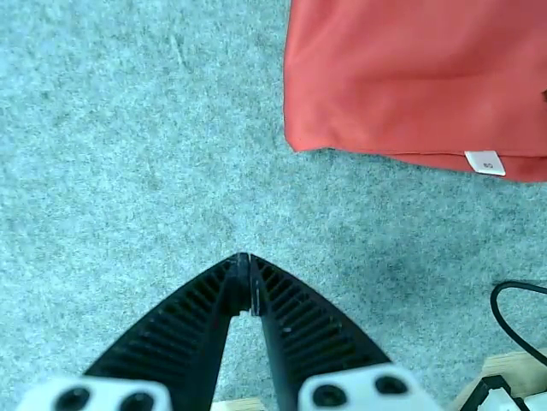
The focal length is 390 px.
Could you estimate how far the small white label is from the camera in millimeters? -> 213 millimeters
Can you tell whether the small white label is broader than 30 millimeters? Return a boolean. -> False
